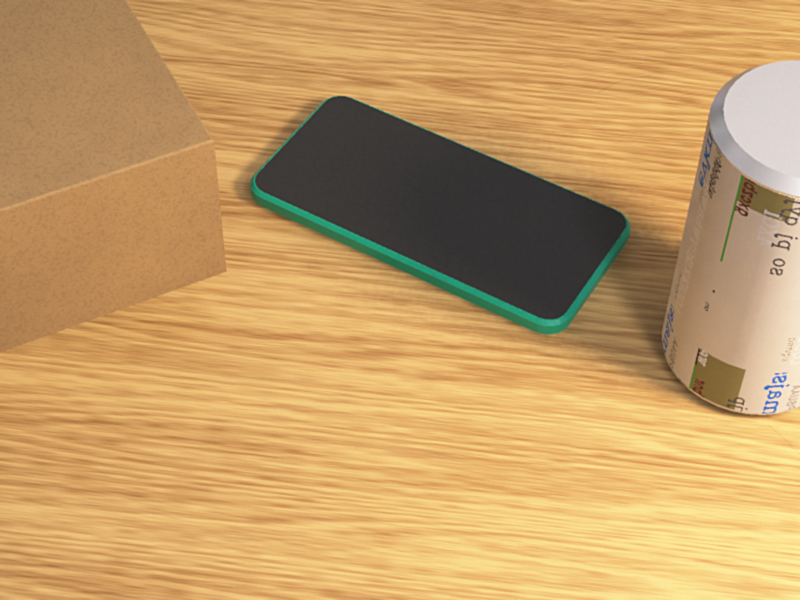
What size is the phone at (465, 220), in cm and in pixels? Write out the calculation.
Real size ≈ 14.7 cm
Endpoints: (288, 139), (599, 281)
Size in pixels = √((599 − 288)² + (281 − 139)²) = 342 px
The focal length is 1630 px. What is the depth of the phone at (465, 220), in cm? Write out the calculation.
Distance = focal length × real size ÷ size in pixels = 1630 × 14.7 ÷ 342 = 70.1 cm
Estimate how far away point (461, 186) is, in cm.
67.2
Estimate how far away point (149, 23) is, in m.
0.749
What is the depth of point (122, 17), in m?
0.639
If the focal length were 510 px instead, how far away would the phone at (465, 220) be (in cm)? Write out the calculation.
Distance = focal length × real size ÷ size in pixels = 510 × 14.7 ÷ 342 = 21.9 cm
